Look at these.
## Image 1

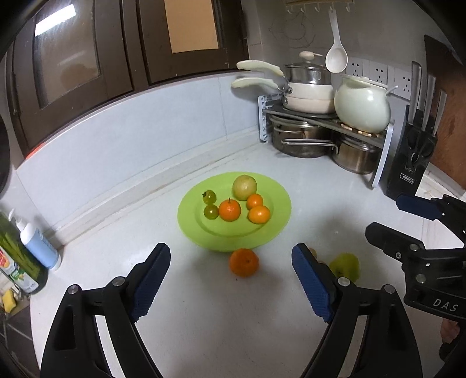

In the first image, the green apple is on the right.
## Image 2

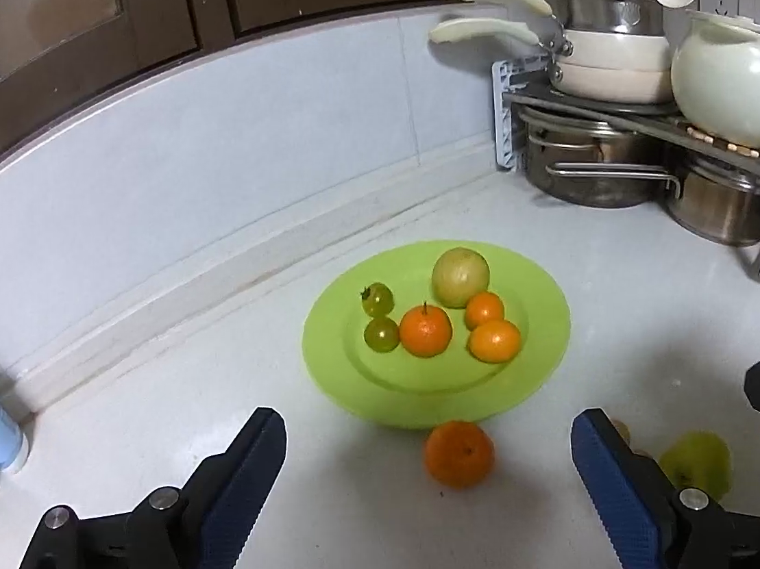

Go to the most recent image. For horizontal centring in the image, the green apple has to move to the left.
